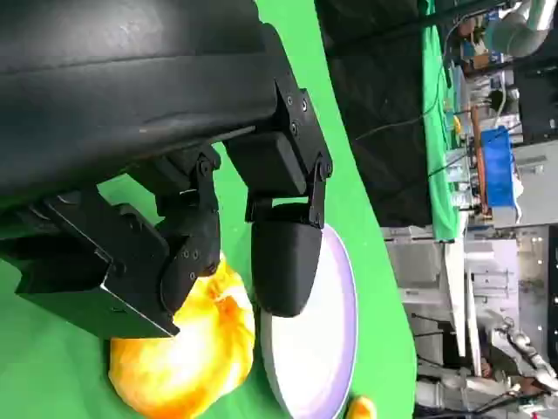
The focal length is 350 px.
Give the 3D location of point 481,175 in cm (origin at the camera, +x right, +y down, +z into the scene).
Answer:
(60.1, -10.9, 103.6)

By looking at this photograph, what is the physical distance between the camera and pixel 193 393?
169mm

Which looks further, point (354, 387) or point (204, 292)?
point (354, 387)

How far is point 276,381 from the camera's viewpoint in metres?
0.26

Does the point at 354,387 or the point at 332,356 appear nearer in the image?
the point at 332,356

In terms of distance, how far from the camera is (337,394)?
0.36 meters

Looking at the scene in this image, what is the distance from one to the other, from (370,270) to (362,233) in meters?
0.07

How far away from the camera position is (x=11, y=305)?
14.2 centimetres

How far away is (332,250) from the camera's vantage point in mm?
402

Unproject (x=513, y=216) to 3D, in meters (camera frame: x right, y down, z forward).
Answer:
(0.790, 0.018, 1.168)

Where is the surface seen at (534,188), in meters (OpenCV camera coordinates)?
(0.999, -0.090, 1.351)

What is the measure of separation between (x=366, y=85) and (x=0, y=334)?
2.978 feet

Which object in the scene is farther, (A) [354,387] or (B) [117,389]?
(A) [354,387]

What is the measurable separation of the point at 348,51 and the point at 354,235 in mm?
558

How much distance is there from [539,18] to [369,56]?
32.33 inches

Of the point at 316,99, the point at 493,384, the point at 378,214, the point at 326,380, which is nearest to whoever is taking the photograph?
the point at 326,380

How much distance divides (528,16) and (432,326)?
3317 millimetres

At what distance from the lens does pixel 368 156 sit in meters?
1.02

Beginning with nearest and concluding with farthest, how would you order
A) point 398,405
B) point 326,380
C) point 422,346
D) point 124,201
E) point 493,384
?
point 124,201 < point 326,380 < point 398,405 < point 493,384 < point 422,346

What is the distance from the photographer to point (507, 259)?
569.4 centimetres

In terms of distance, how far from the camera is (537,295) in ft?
16.96

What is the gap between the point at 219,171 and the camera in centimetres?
26.6

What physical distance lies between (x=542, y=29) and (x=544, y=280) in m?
5.29
